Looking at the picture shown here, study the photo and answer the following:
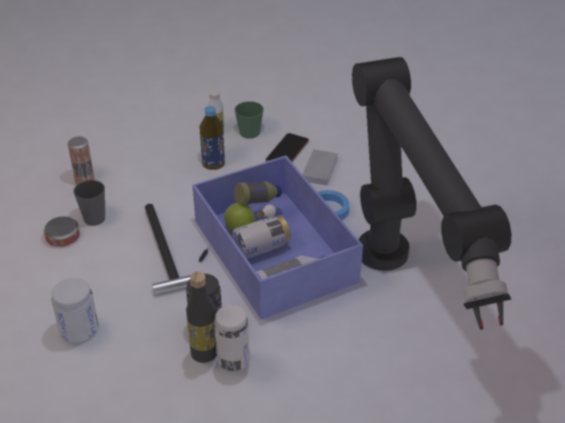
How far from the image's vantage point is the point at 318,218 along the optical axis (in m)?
2.185

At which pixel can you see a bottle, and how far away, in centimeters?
(212, 140), 235.3 centimeters

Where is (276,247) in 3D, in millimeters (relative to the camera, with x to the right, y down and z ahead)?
(-14, 86, 2140)

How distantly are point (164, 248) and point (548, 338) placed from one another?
912 mm

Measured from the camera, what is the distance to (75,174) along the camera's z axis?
233.6 centimetres

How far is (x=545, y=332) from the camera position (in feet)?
6.456

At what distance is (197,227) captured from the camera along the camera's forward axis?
2.237 metres

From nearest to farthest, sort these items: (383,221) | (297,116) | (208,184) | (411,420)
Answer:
(411,420)
(383,221)
(208,184)
(297,116)

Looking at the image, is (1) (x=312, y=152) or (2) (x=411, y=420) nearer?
(2) (x=411, y=420)

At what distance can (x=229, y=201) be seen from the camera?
7.420ft

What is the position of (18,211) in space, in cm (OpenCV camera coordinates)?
(-68.0, 0.1, 228.6)

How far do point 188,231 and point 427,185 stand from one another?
69.7 centimetres

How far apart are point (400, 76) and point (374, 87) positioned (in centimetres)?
6.3

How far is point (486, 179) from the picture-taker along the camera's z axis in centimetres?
238.6

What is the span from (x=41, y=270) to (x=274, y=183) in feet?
2.048

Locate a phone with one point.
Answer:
[289,147]

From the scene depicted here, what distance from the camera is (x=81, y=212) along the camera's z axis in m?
2.222

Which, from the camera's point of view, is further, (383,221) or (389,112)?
(383,221)

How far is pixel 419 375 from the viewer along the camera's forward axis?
1.876 m
